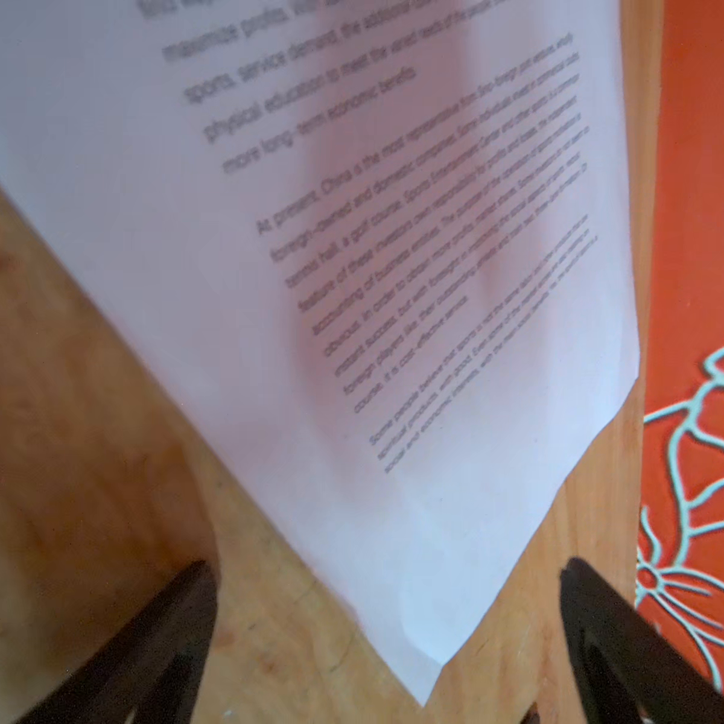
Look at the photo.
the paper at (323,189) horizontal side vs hand ... Left.
approach-axis distance from the gripper tips to the paper at (323,189) ... 0.043 metres.
